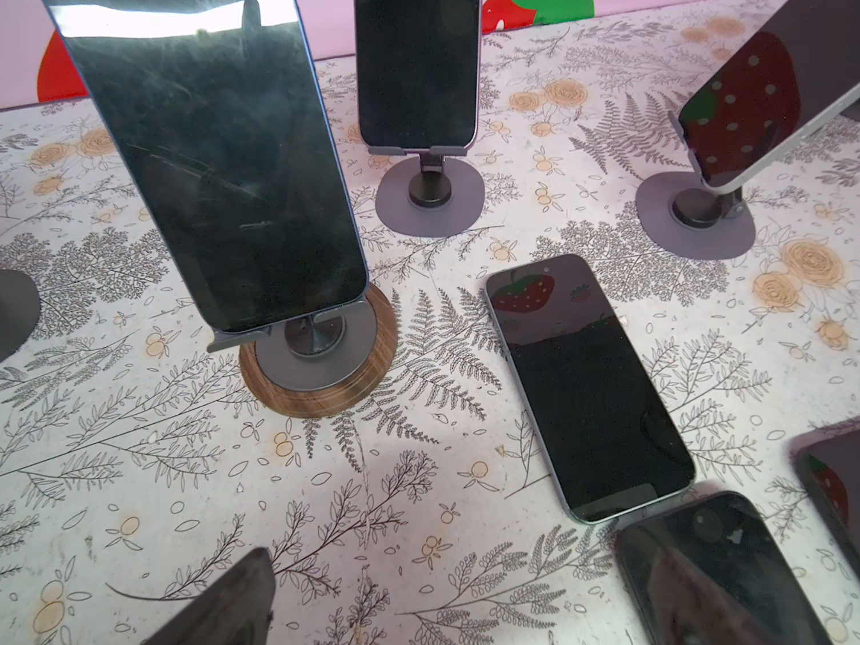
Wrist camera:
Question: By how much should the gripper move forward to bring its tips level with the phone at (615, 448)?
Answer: 9.5 centimetres

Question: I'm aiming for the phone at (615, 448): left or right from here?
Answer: right

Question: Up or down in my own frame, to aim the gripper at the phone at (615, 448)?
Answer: down

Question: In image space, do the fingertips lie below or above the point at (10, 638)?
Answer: above

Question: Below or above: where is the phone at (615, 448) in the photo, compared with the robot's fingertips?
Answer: above

